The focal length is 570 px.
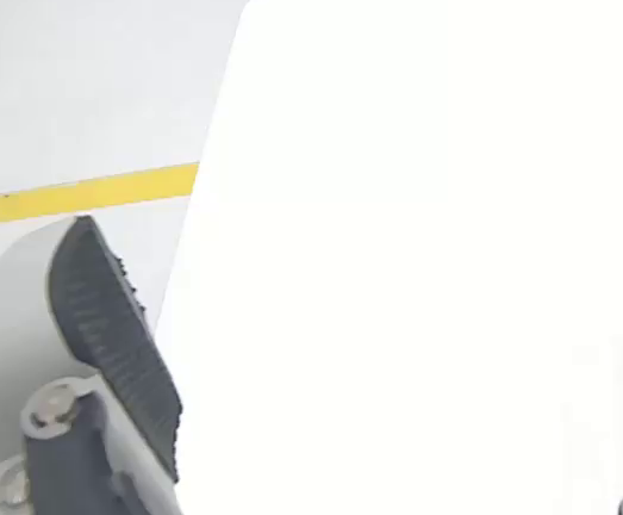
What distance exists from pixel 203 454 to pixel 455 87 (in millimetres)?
341

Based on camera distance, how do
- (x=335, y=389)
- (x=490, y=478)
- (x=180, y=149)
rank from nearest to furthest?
(x=490, y=478)
(x=335, y=389)
(x=180, y=149)

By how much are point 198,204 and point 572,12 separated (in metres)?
0.368

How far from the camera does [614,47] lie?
1.419 feet

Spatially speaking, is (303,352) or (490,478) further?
(303,352)

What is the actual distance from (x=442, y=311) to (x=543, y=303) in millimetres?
65

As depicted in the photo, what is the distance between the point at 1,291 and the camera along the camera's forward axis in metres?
0.096

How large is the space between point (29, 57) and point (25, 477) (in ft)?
7.231

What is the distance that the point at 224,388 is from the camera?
39.3cm

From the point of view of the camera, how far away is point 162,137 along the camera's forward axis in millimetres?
1542

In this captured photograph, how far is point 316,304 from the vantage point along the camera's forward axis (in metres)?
0.401

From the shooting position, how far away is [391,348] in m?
0.365

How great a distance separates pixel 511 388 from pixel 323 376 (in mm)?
119

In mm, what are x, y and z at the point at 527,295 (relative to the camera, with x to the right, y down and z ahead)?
(138, 24, 350)

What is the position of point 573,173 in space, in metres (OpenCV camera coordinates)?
(0.188, -0.060, 0.385)

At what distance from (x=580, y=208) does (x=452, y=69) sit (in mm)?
183

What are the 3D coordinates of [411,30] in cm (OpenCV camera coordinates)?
(9.4, -21.5, 52.3)

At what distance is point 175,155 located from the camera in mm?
1485

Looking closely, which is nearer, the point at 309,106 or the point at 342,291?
the point at 342,291

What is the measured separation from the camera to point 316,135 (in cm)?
49.1

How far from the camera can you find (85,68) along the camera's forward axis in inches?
72.46

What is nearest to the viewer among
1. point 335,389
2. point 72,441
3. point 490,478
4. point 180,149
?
point 72,441

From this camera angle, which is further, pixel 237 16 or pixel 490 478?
pixel 237 16
